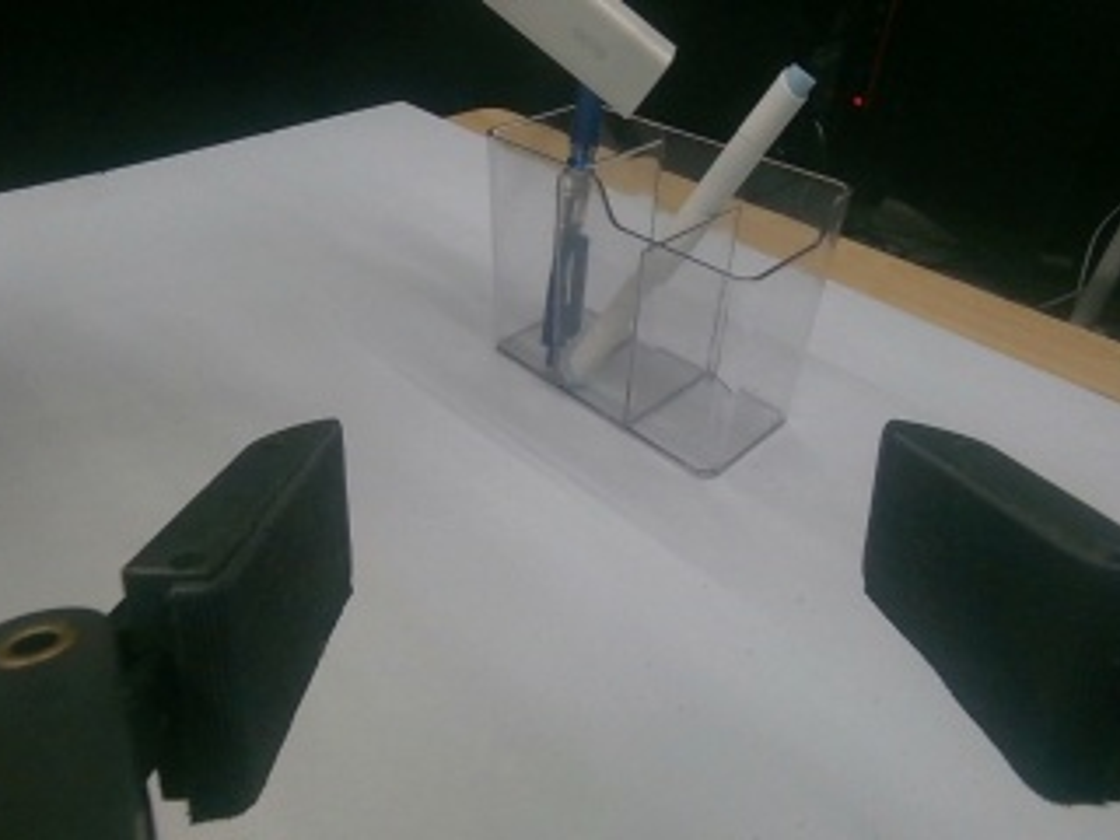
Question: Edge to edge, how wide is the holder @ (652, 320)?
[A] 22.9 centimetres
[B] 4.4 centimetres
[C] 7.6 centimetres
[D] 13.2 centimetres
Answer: D

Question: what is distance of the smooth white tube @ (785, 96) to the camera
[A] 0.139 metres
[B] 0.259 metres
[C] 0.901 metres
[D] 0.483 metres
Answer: B

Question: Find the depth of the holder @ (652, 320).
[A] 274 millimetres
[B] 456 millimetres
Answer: A

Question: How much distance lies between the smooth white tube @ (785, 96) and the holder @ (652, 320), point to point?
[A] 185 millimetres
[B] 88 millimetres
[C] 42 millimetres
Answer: B

